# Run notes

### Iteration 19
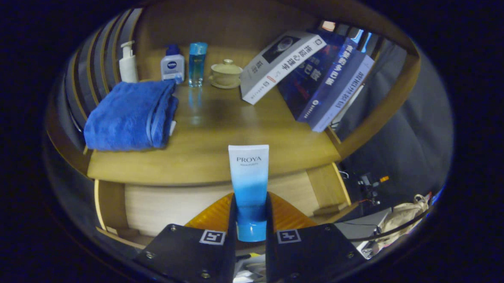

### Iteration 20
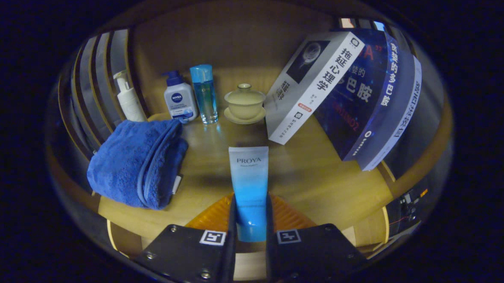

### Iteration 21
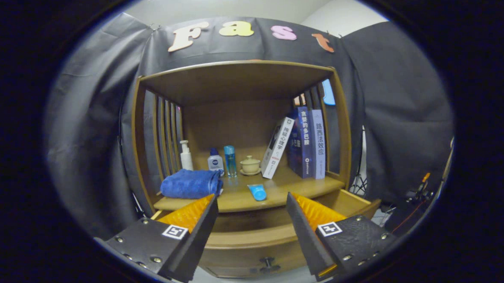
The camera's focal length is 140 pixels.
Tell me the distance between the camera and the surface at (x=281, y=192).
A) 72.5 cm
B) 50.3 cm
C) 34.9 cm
C
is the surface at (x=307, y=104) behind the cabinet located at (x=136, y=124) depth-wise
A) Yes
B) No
A
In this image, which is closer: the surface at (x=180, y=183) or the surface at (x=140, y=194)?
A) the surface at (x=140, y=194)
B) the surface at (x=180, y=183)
B
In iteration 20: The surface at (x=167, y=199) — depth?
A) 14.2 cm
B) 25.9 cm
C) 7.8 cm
A
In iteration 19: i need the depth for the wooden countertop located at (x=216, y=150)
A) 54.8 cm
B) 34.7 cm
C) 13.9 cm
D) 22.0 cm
D
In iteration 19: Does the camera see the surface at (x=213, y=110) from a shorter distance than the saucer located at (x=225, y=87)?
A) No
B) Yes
B
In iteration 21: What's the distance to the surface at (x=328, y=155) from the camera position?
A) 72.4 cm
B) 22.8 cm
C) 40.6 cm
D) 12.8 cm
C
